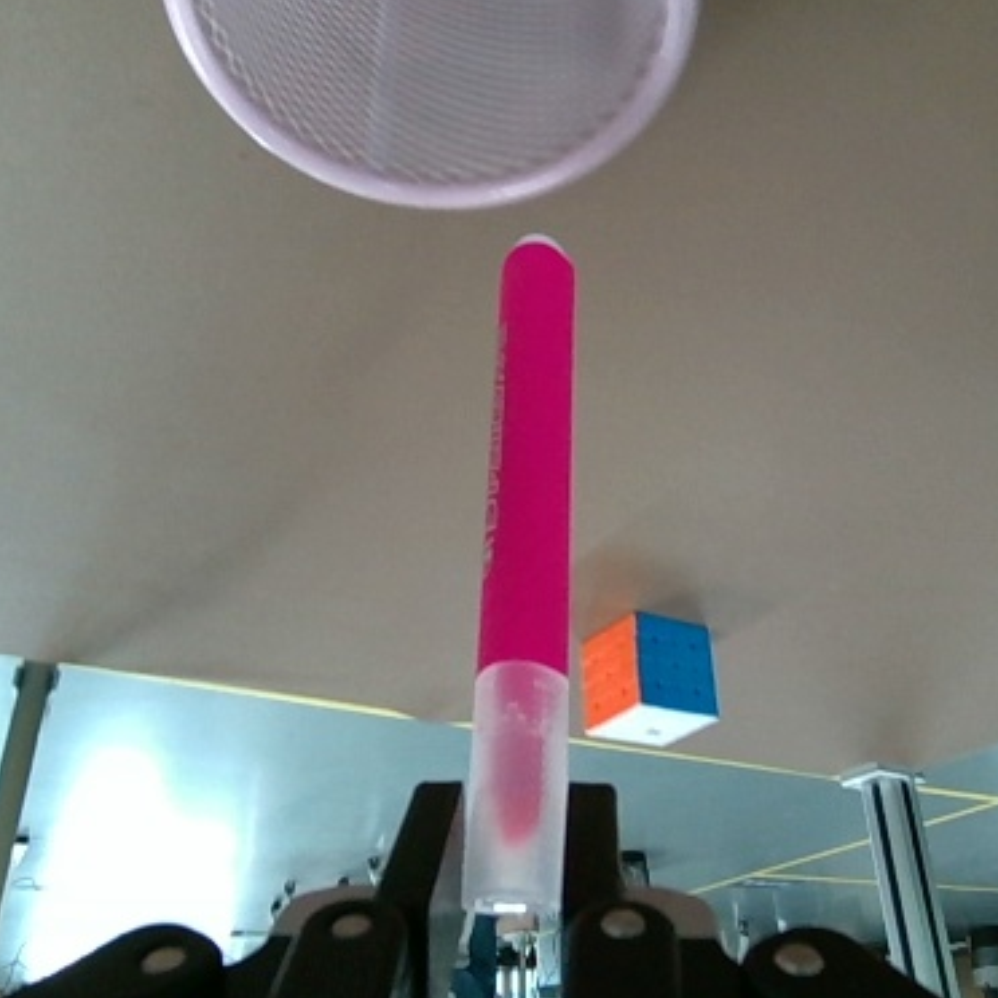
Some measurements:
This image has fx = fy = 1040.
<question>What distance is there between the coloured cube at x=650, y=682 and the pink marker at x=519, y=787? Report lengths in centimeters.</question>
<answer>approx. 48.9 centimeters</answer>
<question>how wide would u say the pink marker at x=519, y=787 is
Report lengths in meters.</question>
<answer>approx. 0.012 meters</answer>
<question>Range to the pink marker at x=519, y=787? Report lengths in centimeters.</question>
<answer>approx. 14.0 centimeters</answer>
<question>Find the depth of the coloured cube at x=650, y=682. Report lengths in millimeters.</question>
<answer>approx. 617 millimeters</answer>
